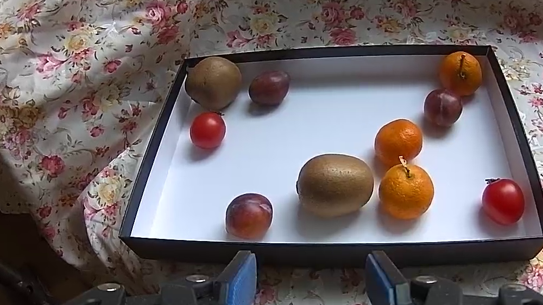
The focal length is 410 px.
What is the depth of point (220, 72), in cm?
37.8
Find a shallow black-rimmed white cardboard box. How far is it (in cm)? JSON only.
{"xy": [345, 92], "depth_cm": 40.0}
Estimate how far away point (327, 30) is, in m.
0.458
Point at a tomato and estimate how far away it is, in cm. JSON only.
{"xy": [502, 195], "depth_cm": 28.2}
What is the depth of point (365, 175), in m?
0.299
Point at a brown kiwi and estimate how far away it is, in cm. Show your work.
Pixel: (212, 83)
Edges: (198, 103), (229, 60)
Apparent span = sqrt((229 - 198)^2 + (103 - 60)^2) = 53 px
True span ≈ 5.2 cm
Depth = focal length * true span / apparent span = 410 * 5.2 / 53 = 40.2 cm
